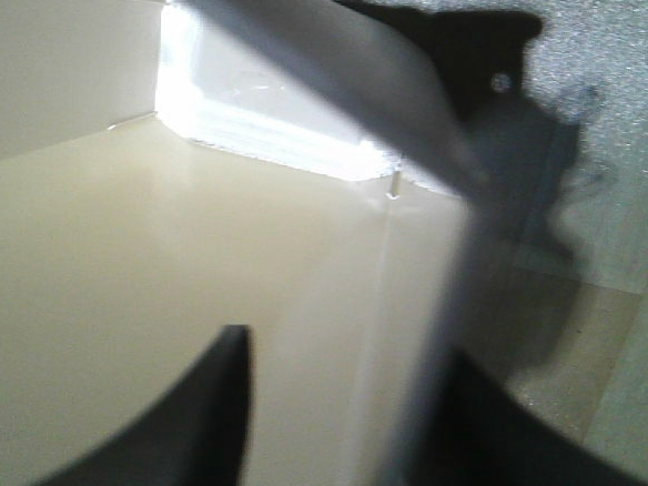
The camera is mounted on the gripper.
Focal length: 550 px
sensor-to-spot at 0,8 distance: 0.311m.
the spot at 10,397 depth (from camera): 0.223m.
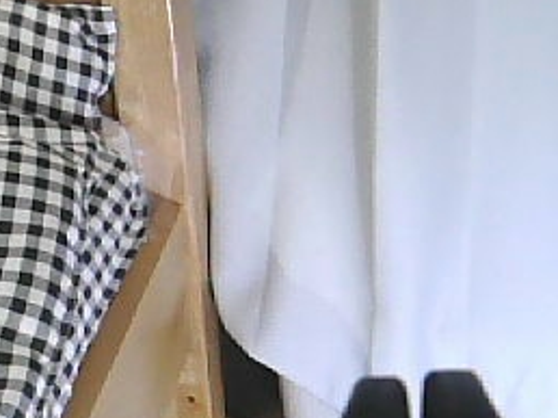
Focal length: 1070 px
sensor-to-spot at 145,341 distance: 0.957m.
the spot at 267,221 depth (from camera): 1.107m.
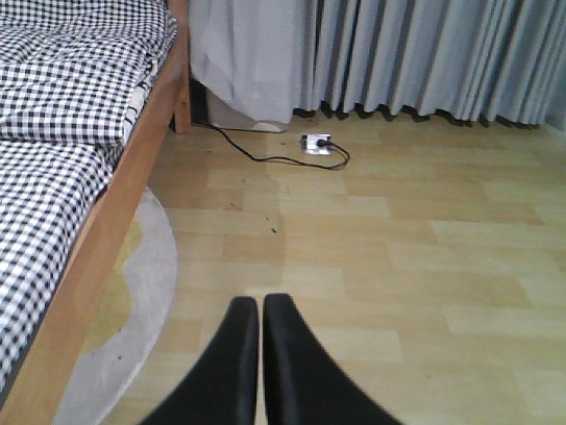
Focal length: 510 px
sensor-to-spot at 463,409 distance: 1.167m.
the spot at 324,163 depth (from camera): 2.000m.
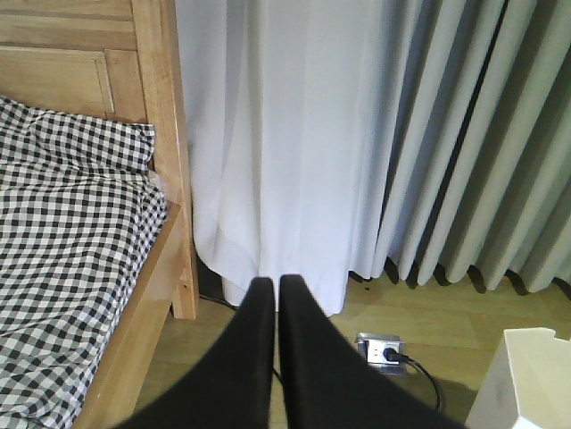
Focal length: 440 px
sensor-to-spot at 241,309 distance: 0.097m.
the spot at 517,143 depth (from camera): 1.112m.
